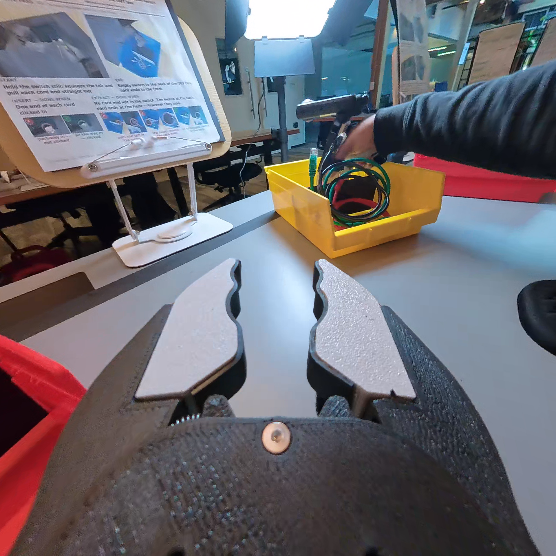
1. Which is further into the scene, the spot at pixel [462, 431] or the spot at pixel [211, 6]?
The spot at pixel [211, 6] is further.
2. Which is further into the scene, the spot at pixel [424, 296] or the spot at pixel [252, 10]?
The spot at pixel [252, 10] is further.
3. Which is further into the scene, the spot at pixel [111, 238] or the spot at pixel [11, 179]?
The spot at pixel [111, 238] is further.
